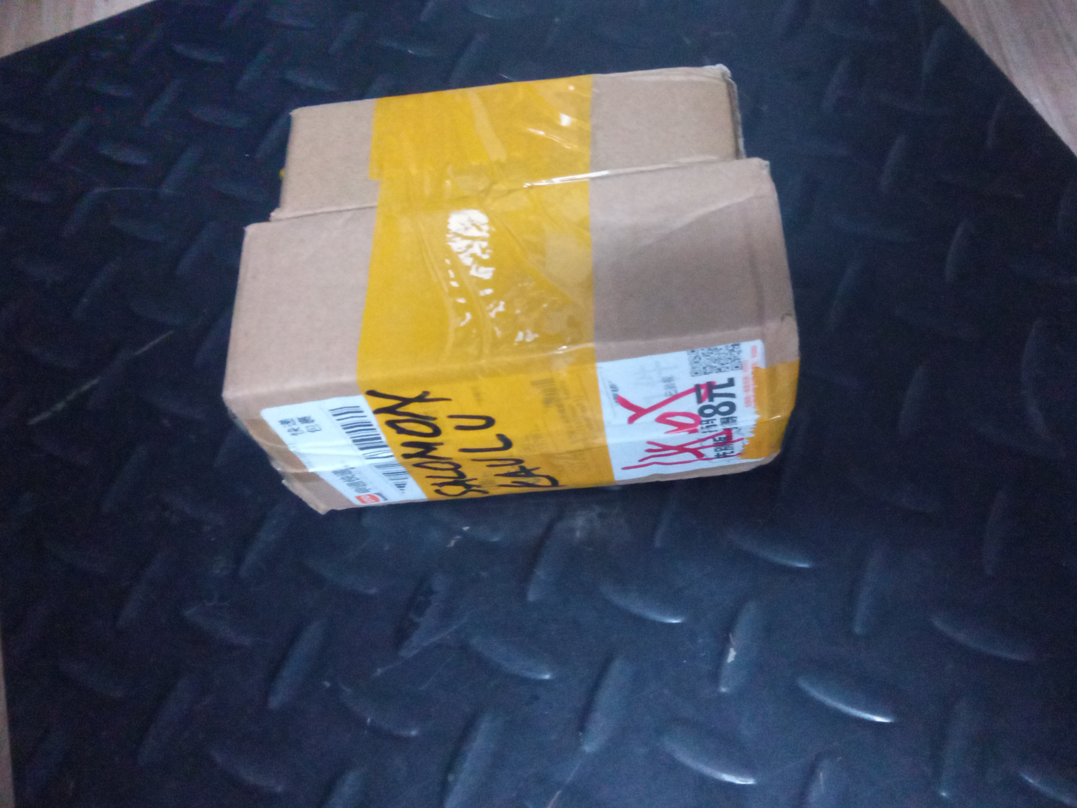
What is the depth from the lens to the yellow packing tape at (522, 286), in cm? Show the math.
Edge pixels: (357, 358), (794, 361)
True span across the view: about 13.9 cm
Span in pixels = sqrt((794 - 357)^2 + (361 - 358)^2) = 437 px
Focal length: about 1050 px
Distance from the camera = focal length * true span / span in pixels = 1050 * 13.9 / 437 = 33.4 cm
